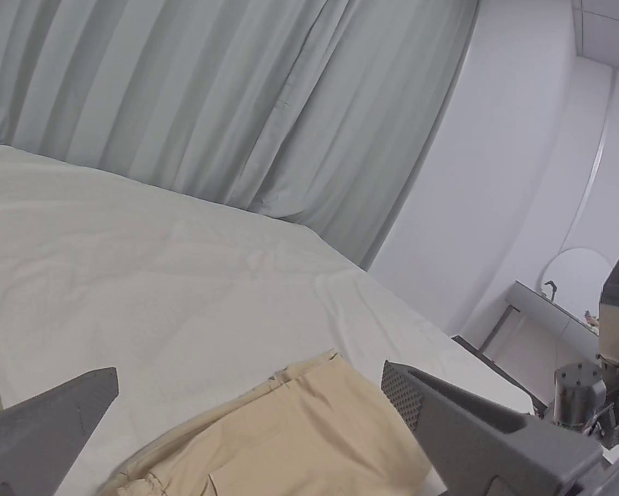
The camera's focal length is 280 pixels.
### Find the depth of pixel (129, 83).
around 79.7 cm

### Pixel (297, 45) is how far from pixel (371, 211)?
around 124.7 cm

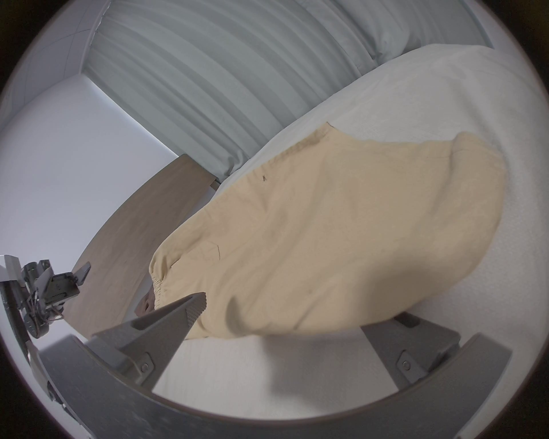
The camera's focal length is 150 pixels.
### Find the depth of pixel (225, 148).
around 110.8 cm

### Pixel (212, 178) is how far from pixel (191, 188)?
around 23.7 cm

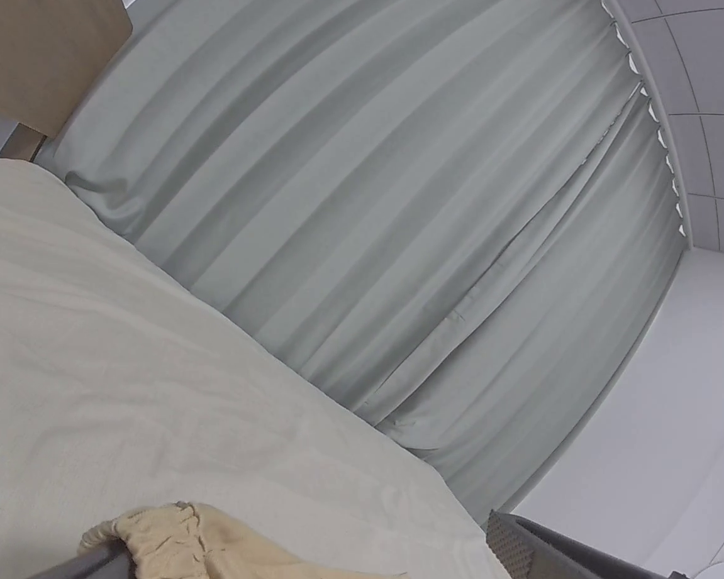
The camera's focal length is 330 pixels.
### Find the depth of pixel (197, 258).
around 90.8 cm

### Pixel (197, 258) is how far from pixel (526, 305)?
around 131.2 cm

